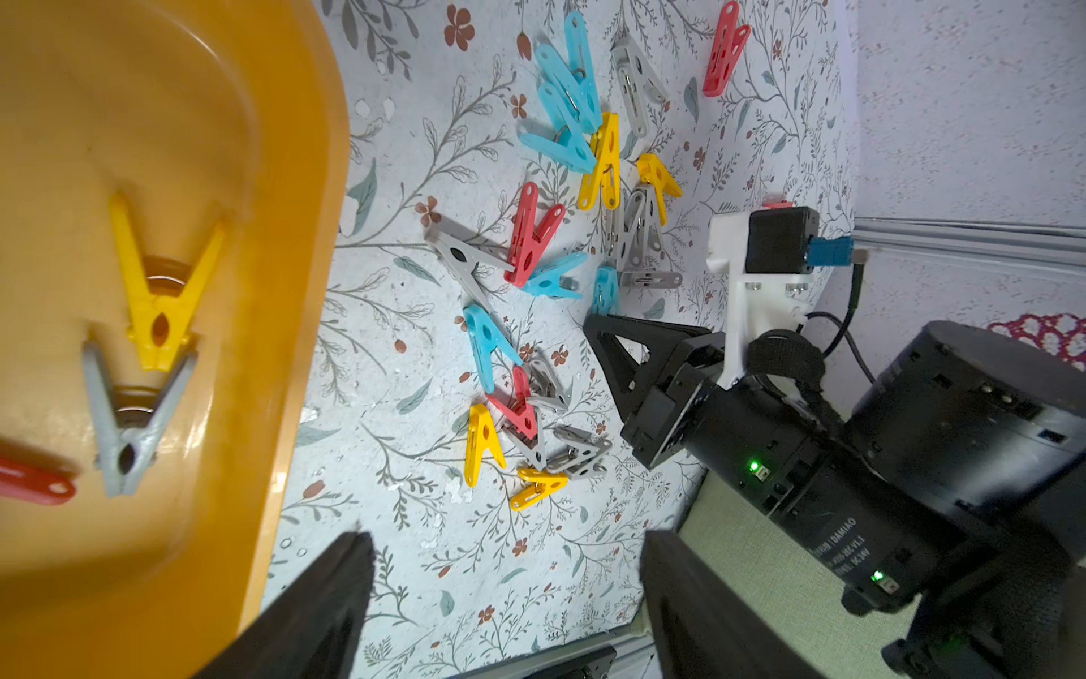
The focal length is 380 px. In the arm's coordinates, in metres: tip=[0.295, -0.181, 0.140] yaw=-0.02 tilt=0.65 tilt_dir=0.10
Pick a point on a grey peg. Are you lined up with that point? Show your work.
Grey peg: at (130, 434)
Spot straight below the gripper: (357, 354)
Offset right in the picture ≈ -0.085 m
Offset up in the picture ≈ -0.001 m
Picture right, in the arm's axes = (cos(yaw), sin(yaw)) = (cos(-0.02), sin(-0.02)) = (1.000, -0.020)
Picture up, in the arm's axes = (-sin(yaw), cos(yaw)) = (0.020, 1.000)
Move = offset right × picture right + offset up × picture up = -0.085 × (1.000, -0.020) + (-0.001) × (0.020, 1.000) = (-0.085, 0.001) m
Goal = tip + move = (0.295, -0.181) + (-0.085, 0.001) = (0.210, -0.180) m
Distance to move = √((-0.085)² + 0.001²) = 0.085 m
Lined up (within 0.02 m)? 0.085 ≥ 0.02, so no
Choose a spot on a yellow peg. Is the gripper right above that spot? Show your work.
Yellow peg: at (164, 300)
Spot straight below the gripper: (357, 354)
Offset right in the picture ≈ -0.064 m
Offset up in the picture ≈ 0.043 m
Picture right, in the arm's axes = (cos(yaw), sin(yaw)) = (cos(-0.02), sin(-0.02)) = (1.000, -0.020)
Picture up, in the arm's axes = (-sin(yaw), cos(yaw)) = (0.020, 1.000)
Move = offset right × picture right + offset up × picture up = -0.064 × (1.000, -0.020) + 0.043 × (0.020, 1.000) = (-0.063, 0.044) m
Goal = tip + move = (0.295, -0.181) + (-0.063, 0.044) = (0.232, -0.137) m
Distance to move = √((-0.063)² + 0.044²) = 0.077 m
Lined up (within 0.02 m)? 0.077 ≥ 0.02, so no
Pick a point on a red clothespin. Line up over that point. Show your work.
Red clothespin: at (729, 43)
Spot straight below the gripper: (357, 354)
Offset right in the picture ≈ 0.305 m
Offset up in the picture ≈ 0.167 m
Picture right, in the arm's axes = (cos(yaw), sin(yaw)) = (cos(-0.02), sin(-0.02)) = (1.000, -0.020)
Picture up, in the arm's axes = (-sin(yaw), cos(yaw)) = (0.020, 1.000)
Move = offset right × picture right + offset up × picture up = 0.305 × (1.000, -0.020) + 0.167 × (0.020, 1.000) = (0.308, 0.161) m
Goal = tip + move = (0.295, -0.181) + (0.308, 0.161) = (0.603, -0.020) m
Distance to move = √(0.308² + 0.161²) = 0.348 m
Lined up before the move (within 0.02 m)? 0.348 ≥ 0.02, so no
